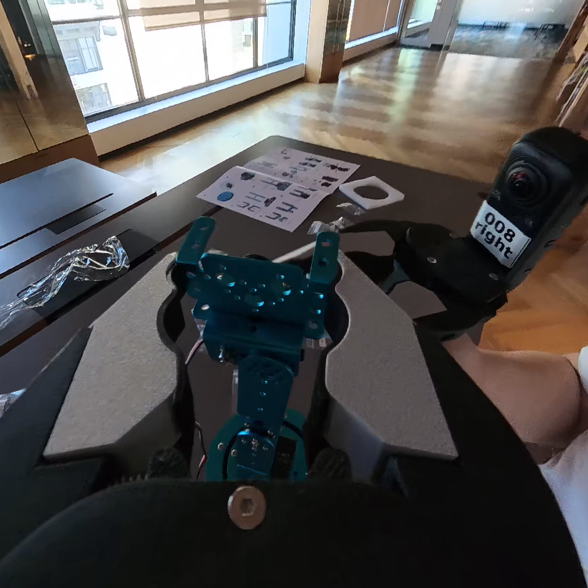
Query: Tell me the depth offset from the surface at (380, 422) to the surface at (571, 377).
Result: 306 millimetres
Query: how about the surface at (343, 301), is it farther than 230 millimetres from the camera
Result: nope
Query: Let me know the depth of the surface at (170, 178).
Result: 3091 millimetres
Query: I'd like to know the distance between the surface at (170, 178) and the surface at (571, 377).
Result: 3373 millimetres
Query: Give the depth of the surface at (461, 429) relative to the camera.
Result: 70 millimetres
Query: Camera distance of the surface at (203, 463)?
Result: 372 millimetres
Query: If I drew a straight line from the surface at (343, 301) to the surface at (461, 429), how long would it be?
Result: 45 millimetres
Query: Give the depth of the surface at (214, 136) relative to the camera.
Result: 3925 millimetres
